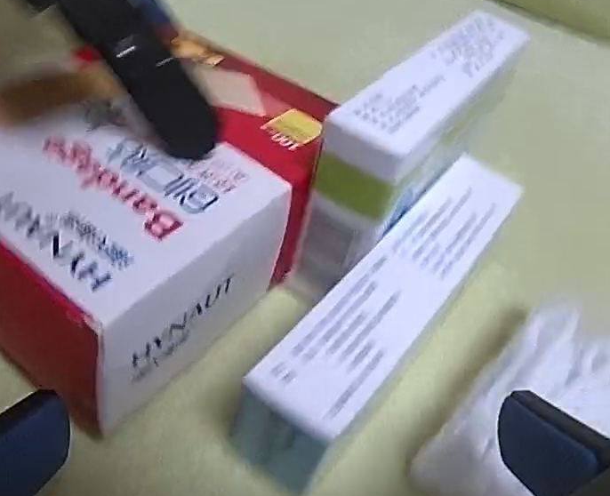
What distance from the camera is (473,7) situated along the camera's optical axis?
0.55 metres

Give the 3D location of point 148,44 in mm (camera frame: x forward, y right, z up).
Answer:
(161, -40, 52)

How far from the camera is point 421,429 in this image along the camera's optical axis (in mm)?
217

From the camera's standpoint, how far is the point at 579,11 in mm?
585

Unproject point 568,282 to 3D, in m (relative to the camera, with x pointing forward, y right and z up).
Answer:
(0.291, 0.122, -0.016)

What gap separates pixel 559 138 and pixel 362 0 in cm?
18.2

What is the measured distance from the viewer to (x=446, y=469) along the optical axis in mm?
199

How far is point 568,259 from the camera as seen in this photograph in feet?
1.00

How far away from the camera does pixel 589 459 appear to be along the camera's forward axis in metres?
0.09

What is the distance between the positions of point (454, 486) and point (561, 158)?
245mm

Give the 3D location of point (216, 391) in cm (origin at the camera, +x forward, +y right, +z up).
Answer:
(20.9, -2.8, -4.6)

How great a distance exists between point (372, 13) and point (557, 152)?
0.17 meters

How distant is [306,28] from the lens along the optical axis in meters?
0.41

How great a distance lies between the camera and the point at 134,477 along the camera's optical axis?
0.18 meters

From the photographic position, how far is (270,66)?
358 millimetres
